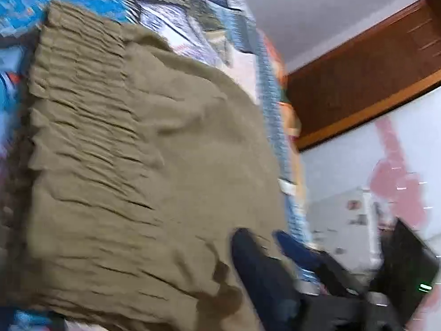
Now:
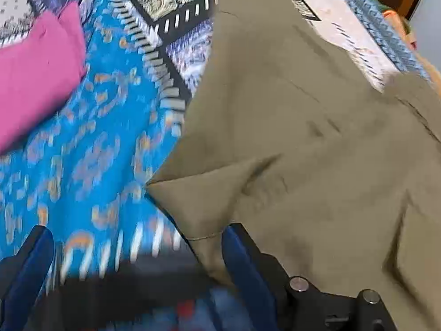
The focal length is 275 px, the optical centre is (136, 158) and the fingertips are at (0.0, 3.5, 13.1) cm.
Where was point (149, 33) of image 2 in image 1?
out of view
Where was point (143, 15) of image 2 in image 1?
out of view
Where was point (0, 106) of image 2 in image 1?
out of view
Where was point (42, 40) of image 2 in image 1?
out of view
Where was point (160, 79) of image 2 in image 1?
[128, 7]
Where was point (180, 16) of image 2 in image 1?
out of view
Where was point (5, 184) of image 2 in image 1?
out of view
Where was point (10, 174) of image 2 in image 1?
out of view
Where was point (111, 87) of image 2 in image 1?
out of view
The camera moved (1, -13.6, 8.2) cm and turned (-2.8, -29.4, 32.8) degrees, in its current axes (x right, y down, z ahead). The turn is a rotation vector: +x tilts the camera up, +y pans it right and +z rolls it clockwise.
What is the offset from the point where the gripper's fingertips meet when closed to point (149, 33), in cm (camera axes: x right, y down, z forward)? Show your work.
Same point in image 1: out of view, so can't triangulate
Estimated depth ~ 21.5 cm
Right of the camera ~ 1.1 cm
Down from the camera ~ -10.5 cm
From the fingertips = (right, down, depth) - fingertips = (1.1, -10.5, 21.5) - (0.0, 3.5, 13.1) = (1.1, -14.0, 8.4) cm
Between the fingers? no
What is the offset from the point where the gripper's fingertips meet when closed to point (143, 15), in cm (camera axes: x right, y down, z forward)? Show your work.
Same point in image 1: out of view, so can't triangulate
Estimated depth ~ 22.7 cm
Right of the camera ~ 0.7 cm
Down from the camera ~ -13.0 cm
From the fingertips = (right, down, depth) - fingertips = (0.7, -13.0, 22.7) - (0.0, 3.5, 13.1) = (0.7, -16.5, 9.6) cm
Between the fingers? no
